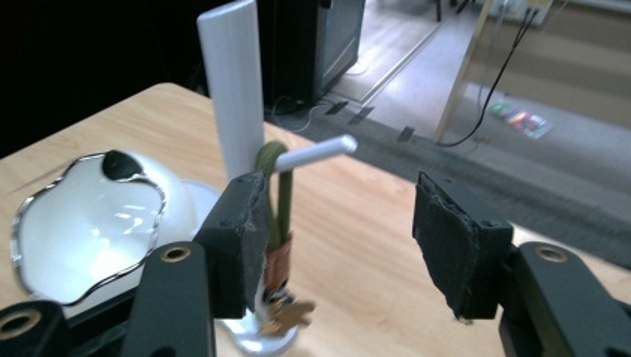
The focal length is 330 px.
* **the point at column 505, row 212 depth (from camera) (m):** 1.3
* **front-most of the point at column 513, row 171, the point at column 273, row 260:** point at column 273, row 260
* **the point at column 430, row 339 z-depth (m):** 0.3
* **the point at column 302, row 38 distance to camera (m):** 1.4
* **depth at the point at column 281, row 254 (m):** 0.2
